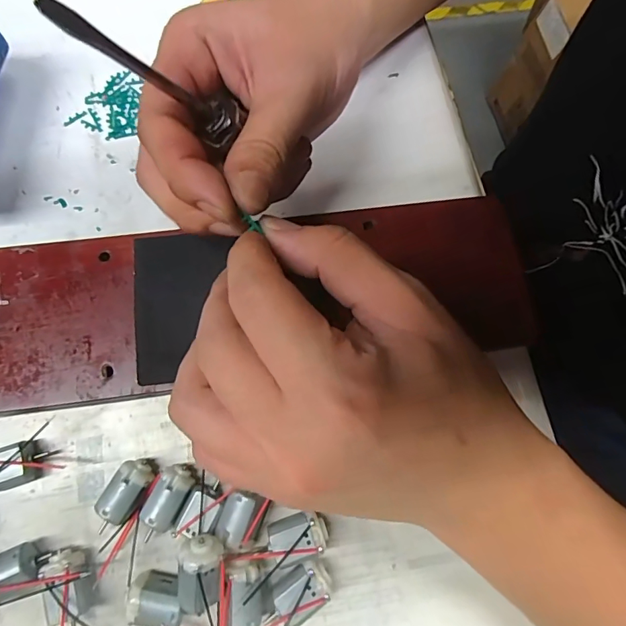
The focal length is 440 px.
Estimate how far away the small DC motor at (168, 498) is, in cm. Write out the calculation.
Opposite edges: (185, 464), (145, 540)
Actual size ≈ 4.2 cm
Size in the image = √((185 - 145)² + (540 - 464)²) = 86 px
Depth = focal length × actual size / size in the image = 440 × 4.2 / 86 = 21.5 cm
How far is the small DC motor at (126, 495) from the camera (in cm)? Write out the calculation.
Opposite edges: (146, 458), (100, 531)
Actual size ≈ 4.2 cm
Size in the image = √((146 - 100)² + (531 - 458)²) = 86 px
Depth = focal length × actual size / size in the image = 440 × 4.2 / 86 = 21.5 cm
